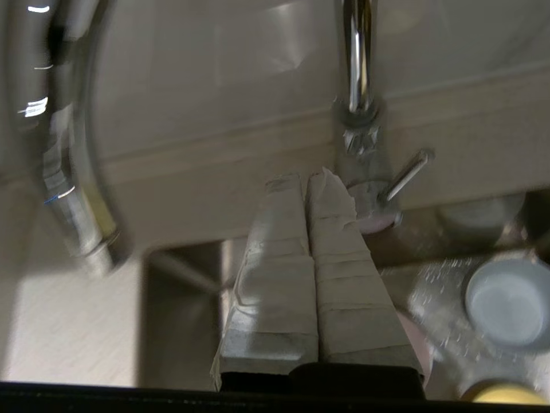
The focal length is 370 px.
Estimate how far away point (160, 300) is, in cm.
44.1
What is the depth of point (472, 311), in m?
0.50
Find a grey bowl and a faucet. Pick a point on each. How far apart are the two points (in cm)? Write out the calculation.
Grey bowl: pixel (518, 300), depth ≈ 48.6 cm
Faucet: pixel (356, 69), depth ≈ 24.3 cm
Offset in the image plane ≈ 35.0 cm
Depth offset = 48.6 - 24.3 = 24.3 cm
Distance = √(offset in the image plane² + depth offset²) = √(35.0² + 24.3²) = 42.6 cm
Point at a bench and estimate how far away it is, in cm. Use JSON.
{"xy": [499, 155], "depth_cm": 36.5}
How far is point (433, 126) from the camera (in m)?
0.39
